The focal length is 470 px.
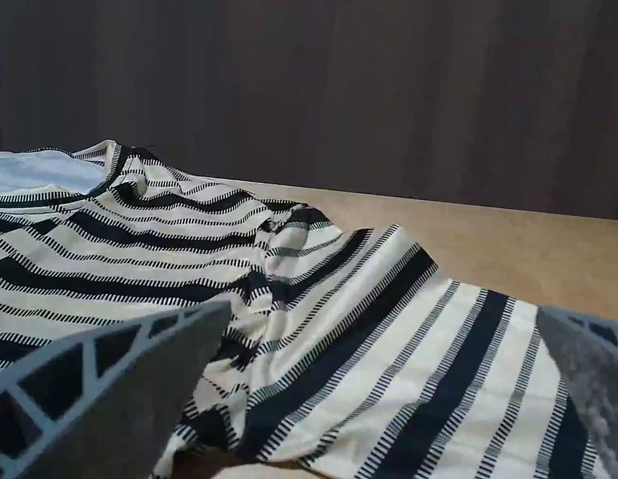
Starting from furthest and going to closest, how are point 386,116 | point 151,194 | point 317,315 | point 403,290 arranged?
point 386,116 → point 151,194 → point 403,290 → point 317,315

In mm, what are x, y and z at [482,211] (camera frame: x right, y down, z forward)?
(151, -22, 398)

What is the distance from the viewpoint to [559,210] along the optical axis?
3.298ft

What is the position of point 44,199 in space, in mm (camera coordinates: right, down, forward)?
(-183, -25, 329)

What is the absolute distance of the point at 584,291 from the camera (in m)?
0.29

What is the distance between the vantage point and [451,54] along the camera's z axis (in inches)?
34.84

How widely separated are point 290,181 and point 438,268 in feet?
2.59

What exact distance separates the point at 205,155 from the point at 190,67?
0.19 metres

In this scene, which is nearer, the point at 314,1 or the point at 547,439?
the point at 547,439

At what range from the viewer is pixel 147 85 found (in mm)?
980

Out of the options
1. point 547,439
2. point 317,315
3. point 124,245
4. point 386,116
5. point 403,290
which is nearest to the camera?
point 547,439

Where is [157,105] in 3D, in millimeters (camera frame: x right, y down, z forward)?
(-327, -278, 1000)

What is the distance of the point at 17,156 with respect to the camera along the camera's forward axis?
0.41 metres

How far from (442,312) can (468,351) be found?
33 mm

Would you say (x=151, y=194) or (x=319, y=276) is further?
(x=151, y=194)

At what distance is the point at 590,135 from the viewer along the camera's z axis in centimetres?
91.7

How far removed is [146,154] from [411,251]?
0.781 feet

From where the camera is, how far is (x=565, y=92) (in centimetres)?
88.3

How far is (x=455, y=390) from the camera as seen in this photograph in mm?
207

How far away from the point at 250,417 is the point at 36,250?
0.17 metres

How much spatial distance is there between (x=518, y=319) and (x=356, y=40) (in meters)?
0.78

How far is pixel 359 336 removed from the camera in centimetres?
24.2

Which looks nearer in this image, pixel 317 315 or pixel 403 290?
pixel 317 315
